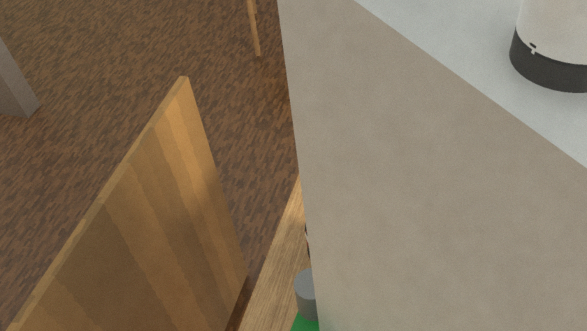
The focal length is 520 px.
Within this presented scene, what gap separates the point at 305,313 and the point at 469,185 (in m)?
0.645

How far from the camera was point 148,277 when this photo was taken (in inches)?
43.77

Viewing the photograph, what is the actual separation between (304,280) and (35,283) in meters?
1.307

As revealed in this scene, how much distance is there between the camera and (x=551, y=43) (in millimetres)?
241

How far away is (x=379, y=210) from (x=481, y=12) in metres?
0.187

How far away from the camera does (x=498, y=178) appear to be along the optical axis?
0.278 metres

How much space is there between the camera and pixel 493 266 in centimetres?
32.1

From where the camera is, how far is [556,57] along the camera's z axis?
0.243 m

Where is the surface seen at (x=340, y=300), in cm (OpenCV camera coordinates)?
(6.1, 17.5, 68.1)

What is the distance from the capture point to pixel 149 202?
106.9 centimetres

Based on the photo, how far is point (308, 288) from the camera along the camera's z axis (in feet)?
2.847

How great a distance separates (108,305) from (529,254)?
2.864 ft

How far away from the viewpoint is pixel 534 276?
0.288 meters

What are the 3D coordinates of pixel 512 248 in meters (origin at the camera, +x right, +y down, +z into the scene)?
(0.123, 0.047, 0.294)

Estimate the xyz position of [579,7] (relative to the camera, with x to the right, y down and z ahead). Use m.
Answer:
(0.122, -0.067, 0.223)

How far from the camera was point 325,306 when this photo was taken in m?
0.776
